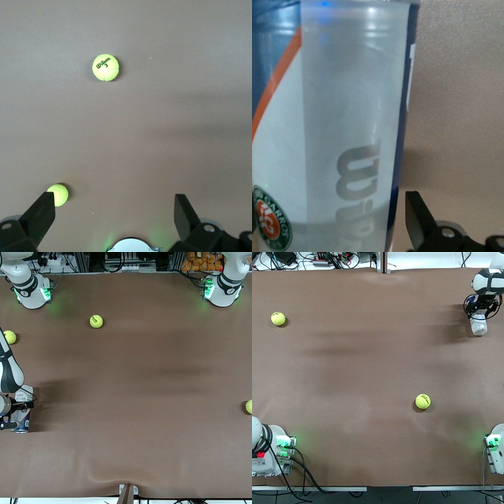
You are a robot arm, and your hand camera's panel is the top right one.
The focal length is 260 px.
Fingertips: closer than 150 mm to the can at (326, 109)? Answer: Yes
